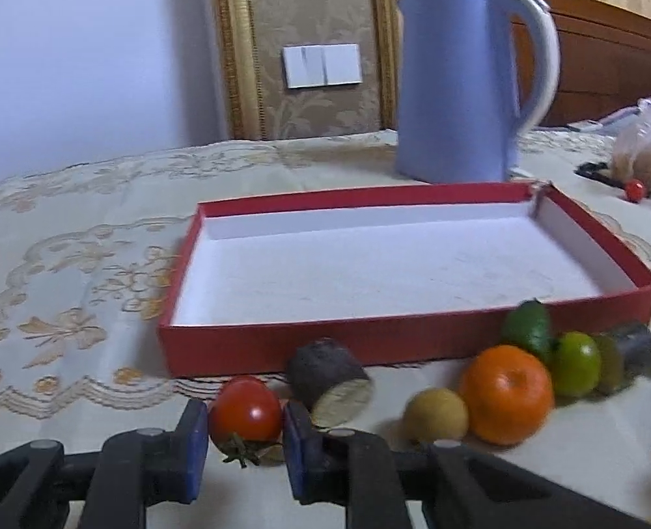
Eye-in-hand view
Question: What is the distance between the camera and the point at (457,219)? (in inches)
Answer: 16.6 in

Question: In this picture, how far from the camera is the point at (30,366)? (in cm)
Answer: 25.3 cm

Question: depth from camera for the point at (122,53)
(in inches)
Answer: 34.4 in

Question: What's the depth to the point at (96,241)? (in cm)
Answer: 41.6 cm

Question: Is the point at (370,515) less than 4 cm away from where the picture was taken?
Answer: No

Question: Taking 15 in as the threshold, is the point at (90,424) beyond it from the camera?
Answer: No

